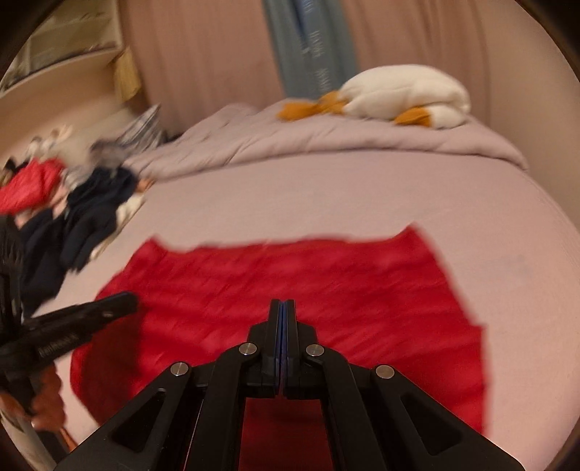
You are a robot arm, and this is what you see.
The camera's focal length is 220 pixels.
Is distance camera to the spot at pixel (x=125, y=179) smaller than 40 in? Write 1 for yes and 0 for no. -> 1
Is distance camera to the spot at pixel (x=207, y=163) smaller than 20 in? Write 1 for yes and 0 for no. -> 0
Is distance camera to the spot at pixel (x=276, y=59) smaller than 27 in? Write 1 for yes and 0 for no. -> 0
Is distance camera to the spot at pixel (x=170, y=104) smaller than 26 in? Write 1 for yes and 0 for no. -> 0
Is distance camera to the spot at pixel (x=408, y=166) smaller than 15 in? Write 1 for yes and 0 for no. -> 0
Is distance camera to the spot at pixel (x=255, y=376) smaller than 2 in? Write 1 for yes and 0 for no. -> 0
